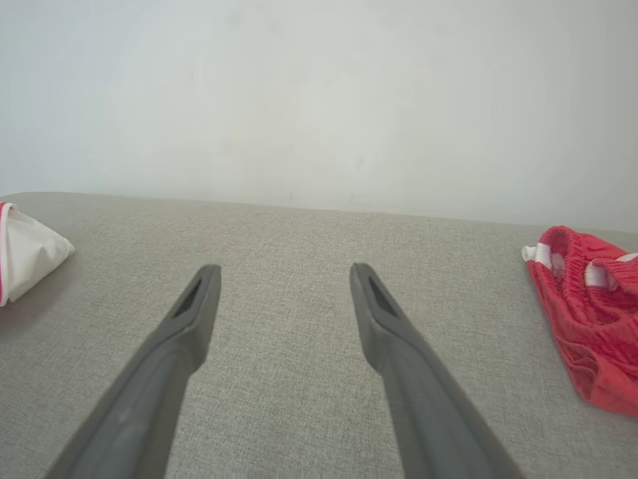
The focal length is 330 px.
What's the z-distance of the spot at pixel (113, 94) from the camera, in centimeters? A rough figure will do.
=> 51
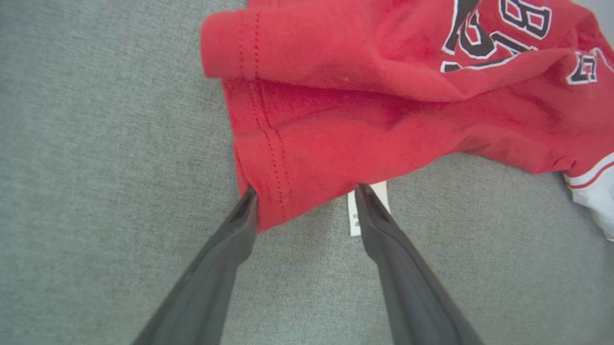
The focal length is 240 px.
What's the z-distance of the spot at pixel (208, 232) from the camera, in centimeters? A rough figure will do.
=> 10
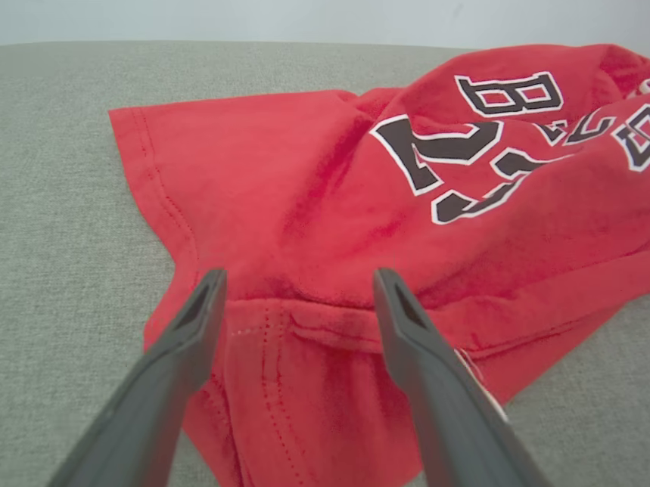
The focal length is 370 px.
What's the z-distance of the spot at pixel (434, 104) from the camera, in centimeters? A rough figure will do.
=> 21
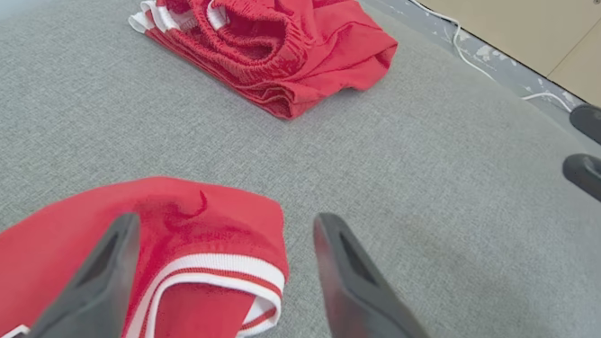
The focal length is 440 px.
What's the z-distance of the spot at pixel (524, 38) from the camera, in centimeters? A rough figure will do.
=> 127
